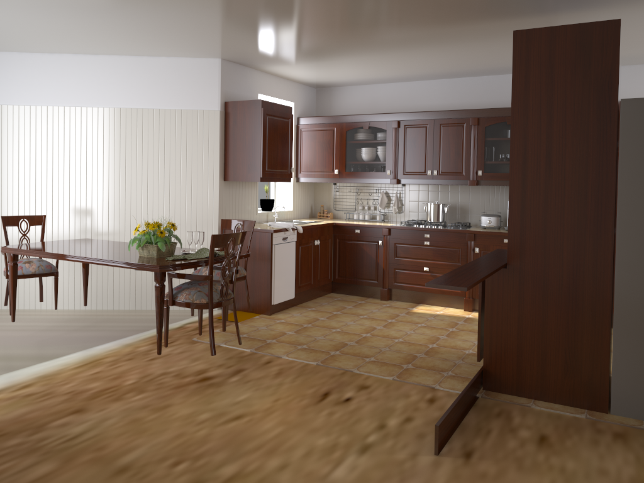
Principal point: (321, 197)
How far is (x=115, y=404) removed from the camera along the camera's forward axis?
313cm

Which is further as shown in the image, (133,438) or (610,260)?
(610,260)

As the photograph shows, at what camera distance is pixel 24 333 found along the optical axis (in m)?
4.51

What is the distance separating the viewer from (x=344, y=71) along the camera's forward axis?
591cm

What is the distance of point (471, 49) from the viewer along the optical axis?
4844mm

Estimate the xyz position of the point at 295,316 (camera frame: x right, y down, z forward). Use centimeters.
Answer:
(-25, 112, 523)

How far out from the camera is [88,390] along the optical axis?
3337 mm

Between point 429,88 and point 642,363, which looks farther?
point 429,88

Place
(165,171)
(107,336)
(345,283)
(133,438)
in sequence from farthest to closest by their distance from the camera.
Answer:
1. (345,283)
2. (165,171)
3. (107,336)
4. (133,438)

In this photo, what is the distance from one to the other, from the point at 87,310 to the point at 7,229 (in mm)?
1082

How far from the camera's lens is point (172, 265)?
3.35m

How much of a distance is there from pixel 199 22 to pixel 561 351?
10.9ft

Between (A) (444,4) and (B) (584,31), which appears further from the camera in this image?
(A) (444,4)

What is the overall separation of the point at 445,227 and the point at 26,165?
4.18m

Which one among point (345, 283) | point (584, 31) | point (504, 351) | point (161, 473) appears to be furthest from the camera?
point (345, 283)

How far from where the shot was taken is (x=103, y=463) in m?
2.49

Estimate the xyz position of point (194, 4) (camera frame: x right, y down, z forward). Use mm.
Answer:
(-861, -1294, 3741)

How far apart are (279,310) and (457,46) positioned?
292 cm

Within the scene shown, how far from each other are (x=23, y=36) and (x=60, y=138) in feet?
3.30

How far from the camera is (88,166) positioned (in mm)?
5330

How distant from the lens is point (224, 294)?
3.53 meters

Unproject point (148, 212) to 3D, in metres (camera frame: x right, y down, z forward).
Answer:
(-1.68, 0.15, 5.38)

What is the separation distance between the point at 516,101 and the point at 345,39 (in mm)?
1763
